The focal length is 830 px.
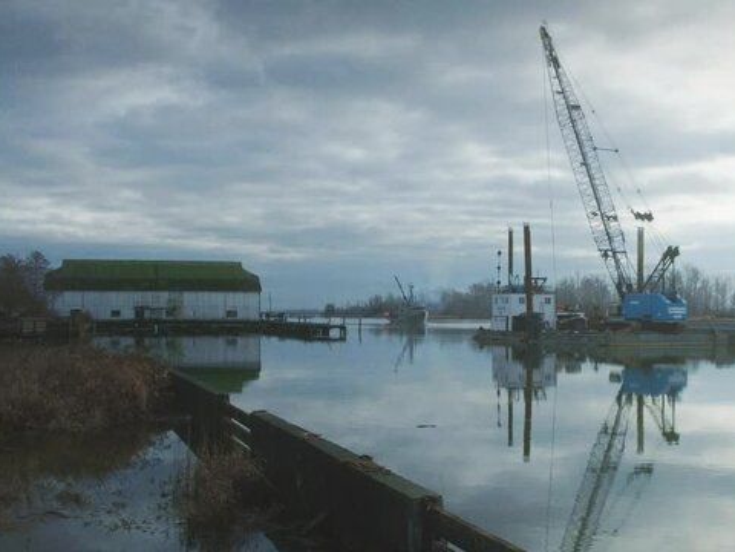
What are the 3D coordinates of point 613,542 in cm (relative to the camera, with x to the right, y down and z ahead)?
(323, 349, 1086)

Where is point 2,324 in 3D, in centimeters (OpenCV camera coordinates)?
(-2748, 363, 6203)

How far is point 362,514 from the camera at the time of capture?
8523 mm

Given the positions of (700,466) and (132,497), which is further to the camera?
(700,466)

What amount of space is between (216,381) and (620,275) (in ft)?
156

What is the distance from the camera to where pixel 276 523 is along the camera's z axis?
10.0m

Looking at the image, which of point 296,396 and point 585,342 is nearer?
point 296,396

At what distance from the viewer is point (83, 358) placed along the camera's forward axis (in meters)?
20.5

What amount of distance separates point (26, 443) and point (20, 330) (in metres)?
47.7

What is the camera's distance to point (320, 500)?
31.6 ft

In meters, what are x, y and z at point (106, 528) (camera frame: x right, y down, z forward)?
(-3.07, 2.97, 9.71)

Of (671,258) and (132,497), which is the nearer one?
(132,497)

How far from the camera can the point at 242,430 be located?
1316 cm

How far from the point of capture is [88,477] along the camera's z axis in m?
12.6

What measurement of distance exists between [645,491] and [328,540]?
23.1 ft

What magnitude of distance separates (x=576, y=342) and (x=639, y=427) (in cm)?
3771

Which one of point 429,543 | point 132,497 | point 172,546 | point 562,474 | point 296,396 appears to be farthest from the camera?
point 296,396

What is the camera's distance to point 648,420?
22.7m

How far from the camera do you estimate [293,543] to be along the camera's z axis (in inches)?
368

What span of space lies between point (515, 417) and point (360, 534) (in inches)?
576

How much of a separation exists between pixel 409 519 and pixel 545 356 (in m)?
46.0

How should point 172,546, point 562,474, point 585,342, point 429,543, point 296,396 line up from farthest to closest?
1. point 585,342
2. point 296,396
3. point 562,474
4. point 172,546
5. point 429,543

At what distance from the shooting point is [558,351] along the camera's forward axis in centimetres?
5700
